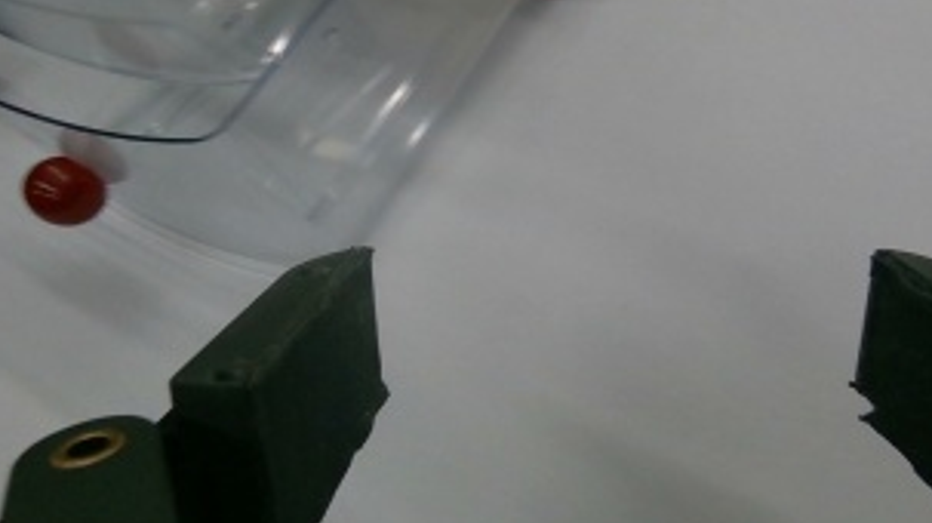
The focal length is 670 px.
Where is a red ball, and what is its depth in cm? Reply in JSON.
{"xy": [66, 192], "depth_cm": 16.7}
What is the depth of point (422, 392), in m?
0.164
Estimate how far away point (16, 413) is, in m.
0.173
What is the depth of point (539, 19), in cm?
24.8
